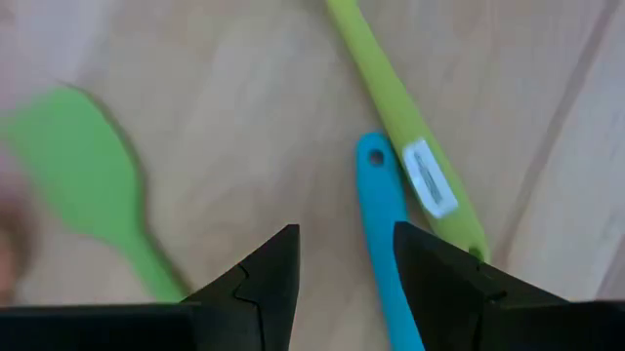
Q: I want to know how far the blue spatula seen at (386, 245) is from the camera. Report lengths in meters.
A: 0.123
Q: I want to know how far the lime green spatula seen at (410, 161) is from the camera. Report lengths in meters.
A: 0.118
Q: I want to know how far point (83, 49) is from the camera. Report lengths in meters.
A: 0.130
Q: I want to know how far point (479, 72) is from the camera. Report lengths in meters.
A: 0.130
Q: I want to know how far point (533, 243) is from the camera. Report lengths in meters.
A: 0.131
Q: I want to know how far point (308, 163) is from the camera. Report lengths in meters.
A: 0.130
